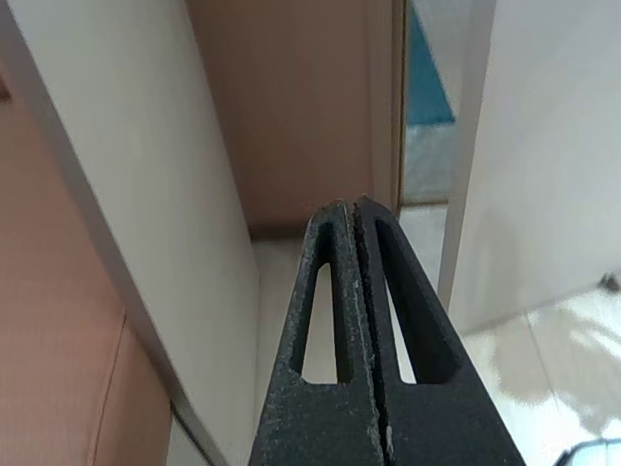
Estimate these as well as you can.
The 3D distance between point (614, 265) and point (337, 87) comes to 53.7 cm.
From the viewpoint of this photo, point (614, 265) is 88.7 cm away.
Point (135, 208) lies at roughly 48.4 cm from the camera.
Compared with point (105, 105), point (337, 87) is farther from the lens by 44.7 cm.
